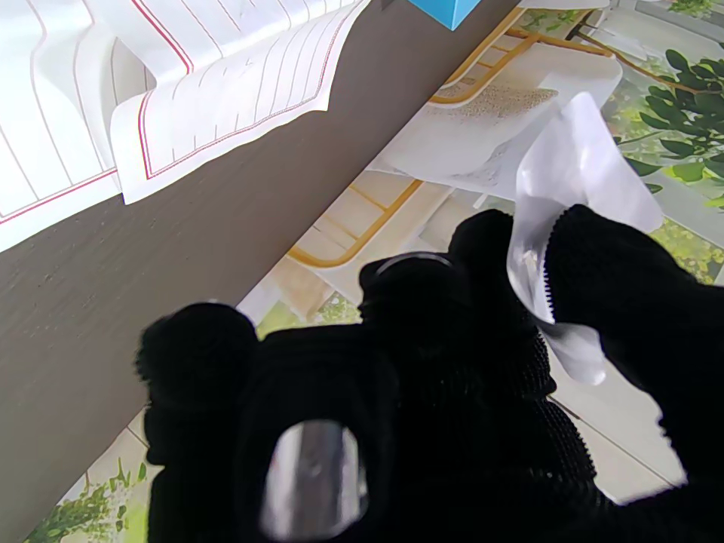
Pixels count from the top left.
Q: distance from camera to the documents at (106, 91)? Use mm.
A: 209 mm
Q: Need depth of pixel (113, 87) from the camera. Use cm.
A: 21.0 cm
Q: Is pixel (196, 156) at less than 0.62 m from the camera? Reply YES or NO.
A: YES
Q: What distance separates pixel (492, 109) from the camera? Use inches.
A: 21.5 in
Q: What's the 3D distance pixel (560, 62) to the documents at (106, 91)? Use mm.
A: 579 mm
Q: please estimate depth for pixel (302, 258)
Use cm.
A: 51.7 cm
